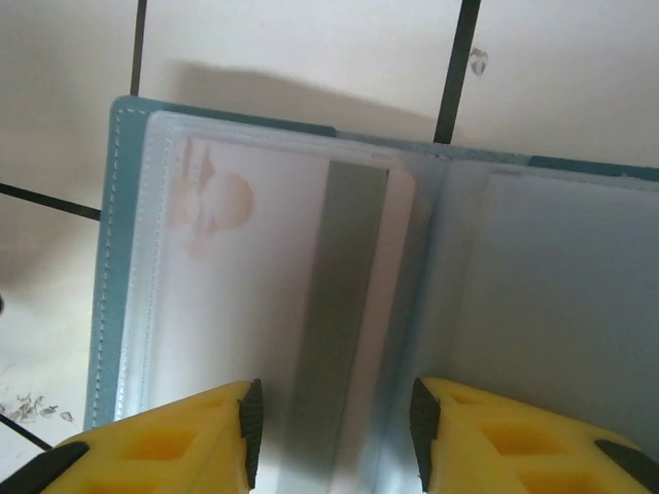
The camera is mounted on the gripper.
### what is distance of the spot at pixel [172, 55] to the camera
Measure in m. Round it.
0.12 m

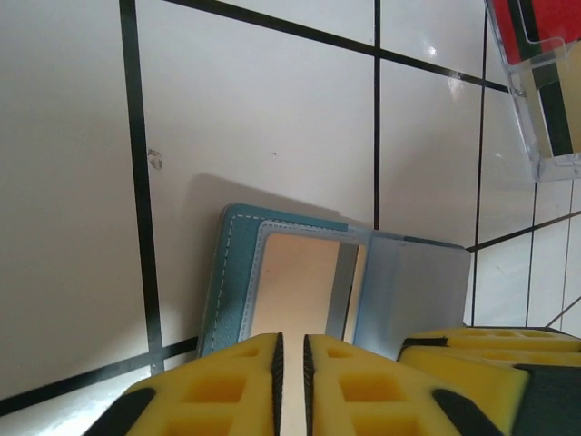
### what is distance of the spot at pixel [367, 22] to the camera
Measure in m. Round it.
0.14 m

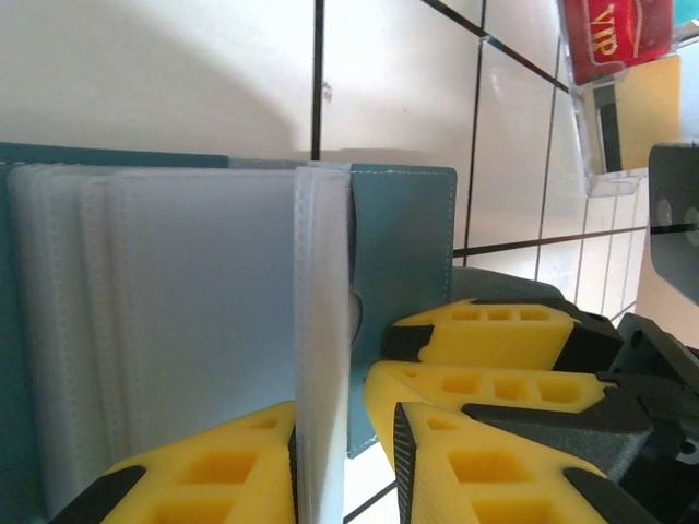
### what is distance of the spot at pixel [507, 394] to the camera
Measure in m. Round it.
0.12 m

